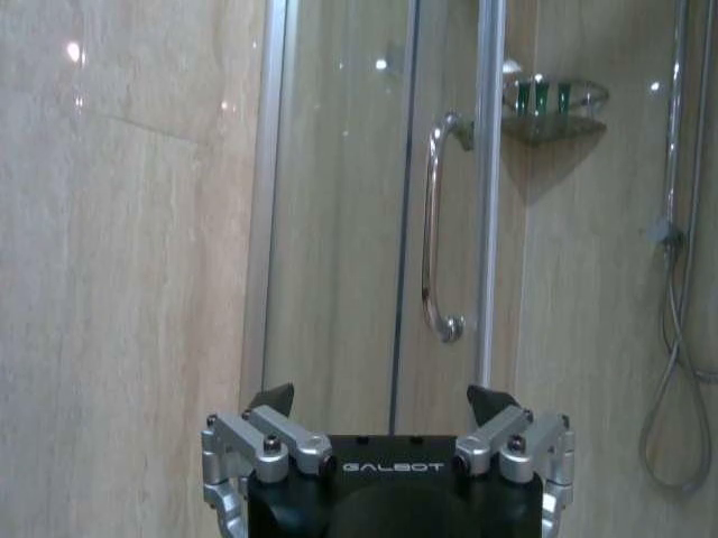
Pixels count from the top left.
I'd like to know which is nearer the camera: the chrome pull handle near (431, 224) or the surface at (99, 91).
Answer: The chrome pull handle near (431, 224), it seems.
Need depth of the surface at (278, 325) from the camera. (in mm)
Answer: The camera is 662 millimetres from the surface at (278, 325).
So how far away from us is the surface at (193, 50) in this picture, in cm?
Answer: It's roughly 60.5 centimetres from the lens.
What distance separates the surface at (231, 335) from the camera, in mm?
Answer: I'd estimate 653 millimetres.
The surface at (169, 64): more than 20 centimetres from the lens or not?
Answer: Yes.
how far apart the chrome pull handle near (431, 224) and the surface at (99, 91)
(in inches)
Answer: Roughly 20.7 inches.
